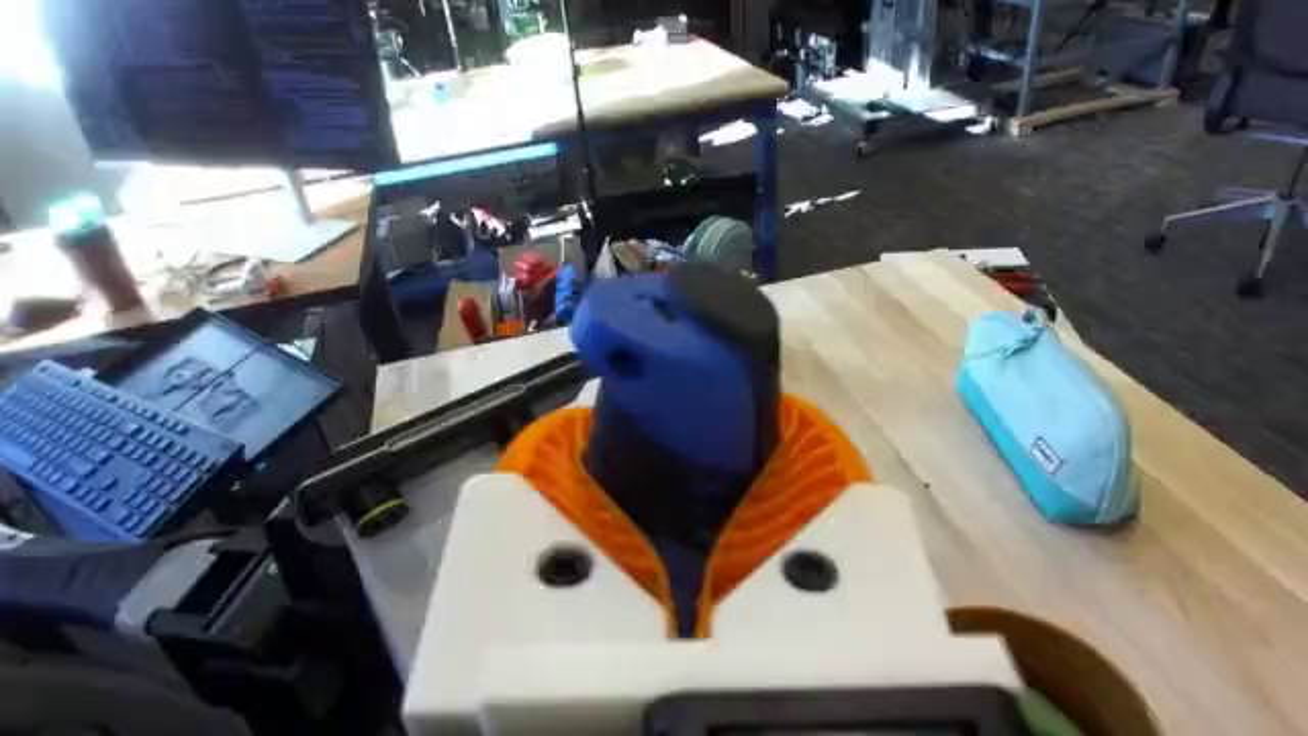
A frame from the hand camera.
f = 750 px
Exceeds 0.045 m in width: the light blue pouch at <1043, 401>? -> Yes
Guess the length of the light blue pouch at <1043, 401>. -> It's 0.226 m long.
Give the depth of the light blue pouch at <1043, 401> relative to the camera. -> The camera is 0.638 m from the light blue pouch at <1043, 401>.
